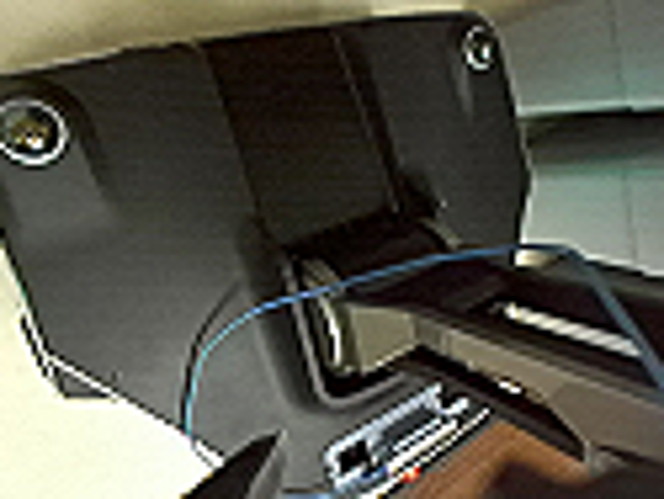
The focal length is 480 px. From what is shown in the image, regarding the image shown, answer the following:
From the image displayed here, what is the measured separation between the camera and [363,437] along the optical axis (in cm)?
57.2

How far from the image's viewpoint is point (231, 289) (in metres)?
0.497

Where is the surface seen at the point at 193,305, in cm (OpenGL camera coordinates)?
(-13.7, -5.5, -48.6)

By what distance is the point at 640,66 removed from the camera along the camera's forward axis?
72.3 centimetres

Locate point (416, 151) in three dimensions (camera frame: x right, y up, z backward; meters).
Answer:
(0.108, 0.125, -0.607)

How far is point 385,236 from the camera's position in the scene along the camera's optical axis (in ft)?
1.706

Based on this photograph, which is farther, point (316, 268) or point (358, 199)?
point (358, 199)

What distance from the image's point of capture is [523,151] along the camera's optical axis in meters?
0.695

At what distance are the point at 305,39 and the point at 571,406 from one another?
51.2 centimetres

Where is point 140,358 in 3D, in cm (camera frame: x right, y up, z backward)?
(-18.2, -10.4, -46.9)

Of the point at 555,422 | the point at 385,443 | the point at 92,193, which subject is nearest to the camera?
the point at 555,422

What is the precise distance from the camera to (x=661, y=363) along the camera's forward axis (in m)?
0.215

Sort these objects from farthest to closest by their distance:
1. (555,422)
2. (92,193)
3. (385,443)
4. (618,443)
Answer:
(385,443) > (92,193) > (555,422) > (618,443)

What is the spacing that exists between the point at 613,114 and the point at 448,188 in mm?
532

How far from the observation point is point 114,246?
0.462 metres

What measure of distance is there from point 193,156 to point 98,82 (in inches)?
4.13

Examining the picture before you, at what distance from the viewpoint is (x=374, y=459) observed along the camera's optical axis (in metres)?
0.569

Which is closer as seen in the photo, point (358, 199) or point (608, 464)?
point (608, 464)

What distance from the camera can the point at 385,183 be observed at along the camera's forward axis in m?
0.609

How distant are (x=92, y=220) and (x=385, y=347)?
29.3 cm

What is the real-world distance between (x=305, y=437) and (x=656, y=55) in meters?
0.737

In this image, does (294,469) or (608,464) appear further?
(294,469)

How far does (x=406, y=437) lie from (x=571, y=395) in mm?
356
